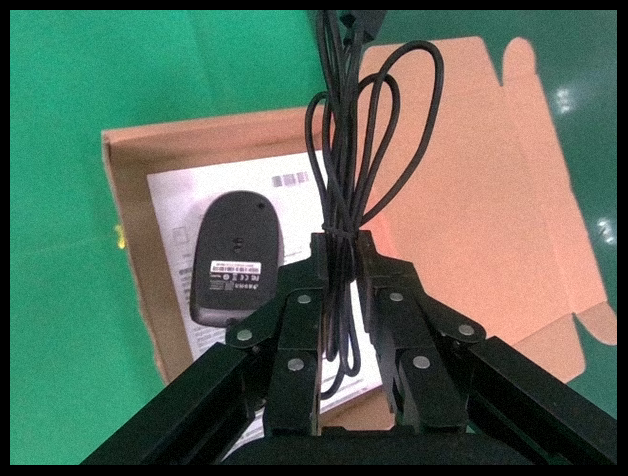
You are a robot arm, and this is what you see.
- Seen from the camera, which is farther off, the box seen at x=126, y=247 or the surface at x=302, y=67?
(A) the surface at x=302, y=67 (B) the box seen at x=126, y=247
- A
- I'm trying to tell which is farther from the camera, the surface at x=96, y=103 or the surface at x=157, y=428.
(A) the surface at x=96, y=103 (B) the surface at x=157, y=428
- A
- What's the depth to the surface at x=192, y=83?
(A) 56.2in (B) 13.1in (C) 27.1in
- B
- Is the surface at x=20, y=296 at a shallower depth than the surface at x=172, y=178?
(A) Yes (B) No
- A
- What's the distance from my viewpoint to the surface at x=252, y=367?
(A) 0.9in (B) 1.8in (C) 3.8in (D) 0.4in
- C
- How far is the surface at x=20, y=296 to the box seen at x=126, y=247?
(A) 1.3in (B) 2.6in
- B
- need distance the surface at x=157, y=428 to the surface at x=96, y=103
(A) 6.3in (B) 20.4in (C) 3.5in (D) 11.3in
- D
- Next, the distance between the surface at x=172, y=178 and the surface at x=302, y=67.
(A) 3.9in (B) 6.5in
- B
